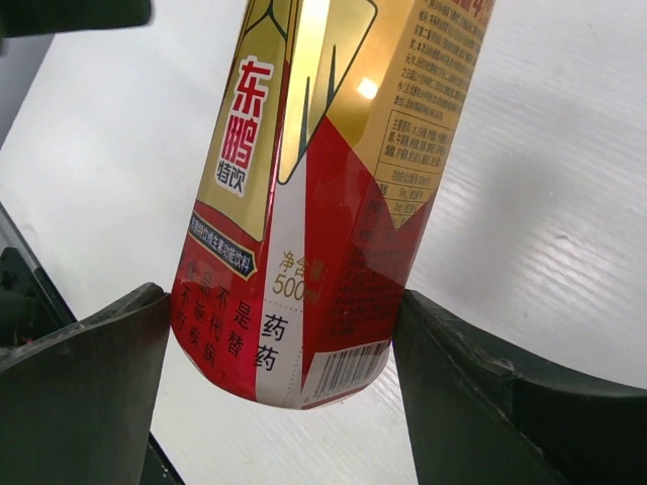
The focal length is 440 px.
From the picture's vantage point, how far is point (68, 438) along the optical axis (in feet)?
0.246

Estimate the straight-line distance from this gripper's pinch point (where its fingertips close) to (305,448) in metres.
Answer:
0.190

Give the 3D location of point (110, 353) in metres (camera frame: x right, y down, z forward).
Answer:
(-0.047, 0.025, 0.093)

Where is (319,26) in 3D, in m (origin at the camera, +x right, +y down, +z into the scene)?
(-0.001, -0.049, 0.099)

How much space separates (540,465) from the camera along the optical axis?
64 millimetres

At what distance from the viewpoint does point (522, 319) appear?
0.813ft

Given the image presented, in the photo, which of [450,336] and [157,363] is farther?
[157,363]

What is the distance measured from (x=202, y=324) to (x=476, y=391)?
0.241 ft

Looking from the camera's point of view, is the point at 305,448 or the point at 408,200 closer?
the point at 408,200

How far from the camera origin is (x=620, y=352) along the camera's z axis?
0.226 m

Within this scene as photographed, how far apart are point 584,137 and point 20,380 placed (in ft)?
0.900

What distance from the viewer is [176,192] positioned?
388 mm

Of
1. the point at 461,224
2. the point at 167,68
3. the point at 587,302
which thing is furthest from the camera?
the point at 167,68

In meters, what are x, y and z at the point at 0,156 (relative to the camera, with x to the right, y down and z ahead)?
(-0.445, -0.119, 0.560)

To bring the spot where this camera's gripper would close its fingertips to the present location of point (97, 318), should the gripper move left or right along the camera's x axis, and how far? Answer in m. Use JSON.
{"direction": "left", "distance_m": 0.040}

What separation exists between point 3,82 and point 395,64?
677 millimetres

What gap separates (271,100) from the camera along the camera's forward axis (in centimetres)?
10.5

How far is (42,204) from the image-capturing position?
49.2 cm

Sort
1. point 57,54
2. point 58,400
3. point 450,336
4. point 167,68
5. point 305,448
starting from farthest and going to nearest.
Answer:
point 57,54 → point 167,68 → point 305,448 → point 450,336 → point 58,400

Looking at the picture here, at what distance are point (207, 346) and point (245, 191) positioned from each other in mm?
45

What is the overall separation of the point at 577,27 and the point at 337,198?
0.234 meters

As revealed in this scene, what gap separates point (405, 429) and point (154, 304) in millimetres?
198

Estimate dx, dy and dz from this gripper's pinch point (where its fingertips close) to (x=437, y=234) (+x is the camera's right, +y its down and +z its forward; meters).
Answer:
(0.084, -0.022, 0.127)

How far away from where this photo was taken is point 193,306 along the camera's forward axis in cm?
12.4

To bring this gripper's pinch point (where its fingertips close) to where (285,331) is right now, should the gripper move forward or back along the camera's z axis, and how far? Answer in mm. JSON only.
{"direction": "back", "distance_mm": 36}

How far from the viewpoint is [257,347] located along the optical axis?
0.113 m

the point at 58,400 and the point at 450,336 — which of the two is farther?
the point at 450,336
